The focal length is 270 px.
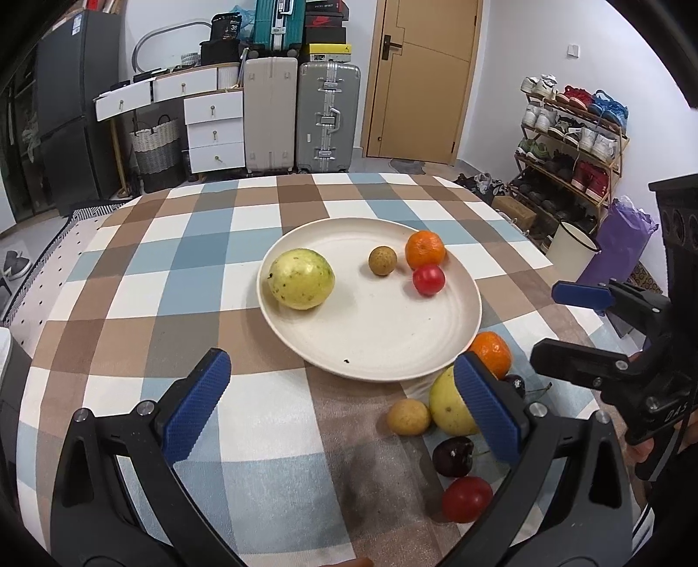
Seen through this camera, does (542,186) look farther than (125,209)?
Yes

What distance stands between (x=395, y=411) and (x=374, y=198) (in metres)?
0.339

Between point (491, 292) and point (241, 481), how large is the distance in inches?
11.73

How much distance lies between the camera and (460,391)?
0.307 feet

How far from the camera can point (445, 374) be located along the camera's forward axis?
0.503ft

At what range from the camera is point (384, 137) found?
2028mm

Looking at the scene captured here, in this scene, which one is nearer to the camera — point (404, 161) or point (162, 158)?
point (162, 158)

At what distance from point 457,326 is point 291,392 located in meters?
0.150

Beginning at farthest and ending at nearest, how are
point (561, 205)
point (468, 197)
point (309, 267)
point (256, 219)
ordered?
point (561, 205)
point (468, 197)
point (256, 219)
point (309, 267)

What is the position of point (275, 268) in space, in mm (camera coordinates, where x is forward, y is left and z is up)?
(201, 51, 4)

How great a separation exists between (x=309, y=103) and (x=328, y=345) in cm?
139.2

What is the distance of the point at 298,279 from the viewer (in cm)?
20.0

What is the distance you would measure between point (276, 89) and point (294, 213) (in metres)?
1.209

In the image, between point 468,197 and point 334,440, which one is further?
point 468,197

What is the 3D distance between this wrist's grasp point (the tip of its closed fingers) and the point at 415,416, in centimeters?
7.1

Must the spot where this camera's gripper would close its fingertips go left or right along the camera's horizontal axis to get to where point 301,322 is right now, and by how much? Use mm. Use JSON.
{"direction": "left", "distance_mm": 33}

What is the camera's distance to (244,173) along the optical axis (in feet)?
4.838

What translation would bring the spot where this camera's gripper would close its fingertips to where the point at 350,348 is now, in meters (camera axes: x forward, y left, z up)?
(0.073, -0.007, -0.023)

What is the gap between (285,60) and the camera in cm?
103.8

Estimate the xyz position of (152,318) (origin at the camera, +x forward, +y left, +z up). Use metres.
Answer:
(0.200, 0.175, -0.041)

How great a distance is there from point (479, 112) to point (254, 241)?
2.546 metres

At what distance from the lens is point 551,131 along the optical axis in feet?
3.161

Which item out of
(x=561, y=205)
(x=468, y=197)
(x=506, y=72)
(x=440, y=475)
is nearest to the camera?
(x=440, y=475)

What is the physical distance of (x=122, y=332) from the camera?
7.16 inches

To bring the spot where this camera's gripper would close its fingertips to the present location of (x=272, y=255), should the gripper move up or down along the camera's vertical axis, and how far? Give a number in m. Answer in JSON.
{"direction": "up", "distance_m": 0.052}

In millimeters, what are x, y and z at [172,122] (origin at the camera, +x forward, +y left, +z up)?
(1206, 1033, 925)

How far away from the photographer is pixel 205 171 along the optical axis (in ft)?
4.626
